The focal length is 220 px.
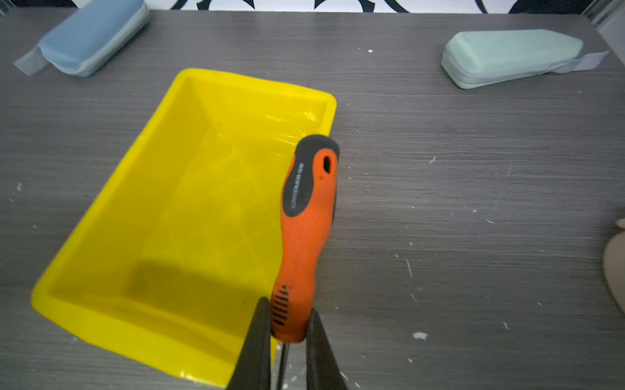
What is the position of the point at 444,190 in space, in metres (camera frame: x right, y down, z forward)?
(0.158, -0.003, 0.247)

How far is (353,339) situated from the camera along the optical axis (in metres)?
0.199

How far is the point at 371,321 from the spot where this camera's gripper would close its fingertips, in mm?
140

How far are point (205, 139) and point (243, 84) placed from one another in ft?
0.282

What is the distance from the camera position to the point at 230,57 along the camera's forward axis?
1.165 feet

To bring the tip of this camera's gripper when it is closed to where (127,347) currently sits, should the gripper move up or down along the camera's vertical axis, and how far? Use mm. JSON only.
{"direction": "down", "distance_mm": 45}

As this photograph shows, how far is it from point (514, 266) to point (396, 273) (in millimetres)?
115

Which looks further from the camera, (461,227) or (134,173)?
(461,227)

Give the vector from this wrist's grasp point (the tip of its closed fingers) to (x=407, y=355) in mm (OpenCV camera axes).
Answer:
(92, 83, 98)

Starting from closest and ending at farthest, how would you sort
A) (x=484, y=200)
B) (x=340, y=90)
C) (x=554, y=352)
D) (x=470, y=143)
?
(x=554, y=352) → (x=484, y=200) → (x=470, y=143) → (x=340, y=90)

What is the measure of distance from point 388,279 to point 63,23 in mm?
580

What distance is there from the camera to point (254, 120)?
0.262 meters

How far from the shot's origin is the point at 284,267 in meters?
0.083

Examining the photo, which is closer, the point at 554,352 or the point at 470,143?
the point at 554,352

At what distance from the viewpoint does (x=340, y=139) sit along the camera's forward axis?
0.280 metres

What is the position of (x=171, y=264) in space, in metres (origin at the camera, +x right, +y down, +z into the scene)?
(-0.136, 0.068, 0.225)

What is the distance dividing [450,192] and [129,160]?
0.325m

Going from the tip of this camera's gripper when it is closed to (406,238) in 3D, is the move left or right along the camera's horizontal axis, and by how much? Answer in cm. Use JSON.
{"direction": "right", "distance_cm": 10.9}

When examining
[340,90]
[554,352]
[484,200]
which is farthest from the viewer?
[340,90]

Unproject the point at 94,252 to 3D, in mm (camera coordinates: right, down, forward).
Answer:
(-171, 45, 178)

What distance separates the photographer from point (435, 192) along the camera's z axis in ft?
0.808

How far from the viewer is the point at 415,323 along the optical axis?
0.659 ft

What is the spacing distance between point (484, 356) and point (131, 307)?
1.027 feet

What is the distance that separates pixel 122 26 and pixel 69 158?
21.4 cm

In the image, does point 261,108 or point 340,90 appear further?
point 340,90

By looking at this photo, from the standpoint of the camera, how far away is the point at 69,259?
0.163m

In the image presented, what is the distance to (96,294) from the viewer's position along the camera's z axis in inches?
7.26
